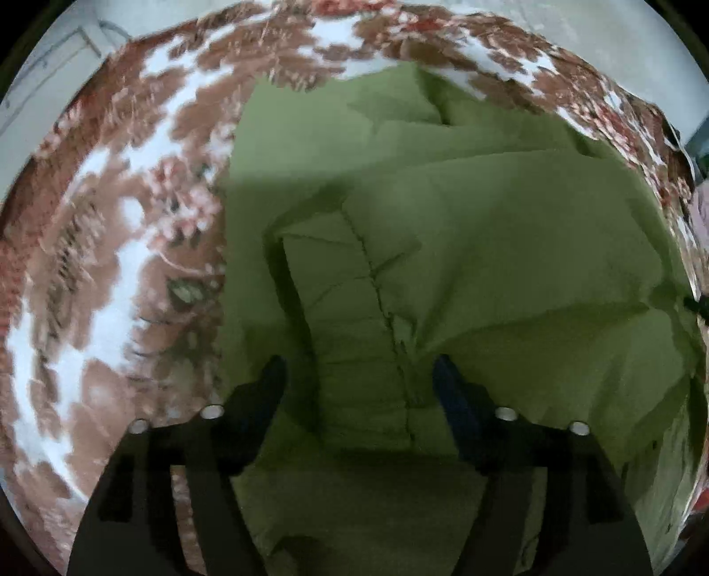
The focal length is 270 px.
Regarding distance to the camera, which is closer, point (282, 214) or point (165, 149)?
point (282, 214)

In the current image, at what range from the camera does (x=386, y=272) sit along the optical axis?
13.1 cm

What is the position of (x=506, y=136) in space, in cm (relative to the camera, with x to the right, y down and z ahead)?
(11.7, -12.4, 16.8)

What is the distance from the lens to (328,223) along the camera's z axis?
0.455 feet

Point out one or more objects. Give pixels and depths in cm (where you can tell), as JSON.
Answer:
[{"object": "flowery blanket", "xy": [111, 265]}, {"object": "green garment", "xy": [443, 247], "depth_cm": 14.8}]

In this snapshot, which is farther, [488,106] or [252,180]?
[488,106]

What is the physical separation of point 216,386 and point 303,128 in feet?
0.574

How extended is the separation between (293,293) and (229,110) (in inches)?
9.00

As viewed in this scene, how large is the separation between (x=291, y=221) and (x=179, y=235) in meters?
0.094

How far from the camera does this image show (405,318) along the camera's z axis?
12.8 centimetres

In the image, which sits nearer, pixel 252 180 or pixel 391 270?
pixel 391 270

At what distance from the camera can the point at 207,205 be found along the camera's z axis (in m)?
0.174

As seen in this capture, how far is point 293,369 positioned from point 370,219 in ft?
0.275

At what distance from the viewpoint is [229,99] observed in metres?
0.221

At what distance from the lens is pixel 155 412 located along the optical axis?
122 mm

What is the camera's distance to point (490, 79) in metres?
0.297

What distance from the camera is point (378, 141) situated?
0.165 m

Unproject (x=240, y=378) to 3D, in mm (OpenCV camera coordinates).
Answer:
(-59, 43, 123)
